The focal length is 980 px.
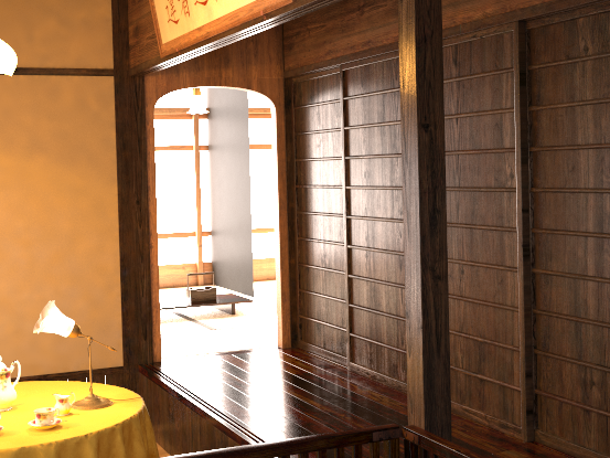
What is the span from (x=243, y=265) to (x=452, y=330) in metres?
5.44

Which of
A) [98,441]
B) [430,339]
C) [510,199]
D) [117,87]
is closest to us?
[430,339]

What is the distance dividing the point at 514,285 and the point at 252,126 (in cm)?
1179

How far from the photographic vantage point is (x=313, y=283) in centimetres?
704

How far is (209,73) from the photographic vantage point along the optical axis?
22.8ft

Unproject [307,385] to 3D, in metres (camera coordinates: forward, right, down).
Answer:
(6.04, 0.01, 0.96)

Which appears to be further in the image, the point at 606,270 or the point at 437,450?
the point at 606,270

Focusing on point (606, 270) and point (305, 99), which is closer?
point (606, 270)

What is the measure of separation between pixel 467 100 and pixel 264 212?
11384 millimetres

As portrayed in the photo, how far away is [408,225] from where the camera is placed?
3281 mm

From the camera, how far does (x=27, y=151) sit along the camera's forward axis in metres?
6.47

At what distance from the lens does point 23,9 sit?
6.42m

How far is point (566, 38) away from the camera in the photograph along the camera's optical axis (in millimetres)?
4363

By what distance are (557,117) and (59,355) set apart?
380cm

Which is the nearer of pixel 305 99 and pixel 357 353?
pixel 357 353

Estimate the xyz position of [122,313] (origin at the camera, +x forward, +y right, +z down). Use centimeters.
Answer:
(678, -126, 59)

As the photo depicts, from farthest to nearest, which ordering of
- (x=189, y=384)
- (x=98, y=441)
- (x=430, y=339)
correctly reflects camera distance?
(x=189, y=384) > (x=98, y=441) > (x=430, y=339)

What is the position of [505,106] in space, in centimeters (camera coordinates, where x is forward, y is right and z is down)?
(473, 97, -59)

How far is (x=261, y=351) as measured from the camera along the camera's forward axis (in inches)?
284

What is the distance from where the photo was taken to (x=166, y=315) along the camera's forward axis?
9.16 metres

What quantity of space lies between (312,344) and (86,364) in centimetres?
159

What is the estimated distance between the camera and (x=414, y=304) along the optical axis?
328 centimetres

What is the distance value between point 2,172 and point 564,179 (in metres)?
3.74
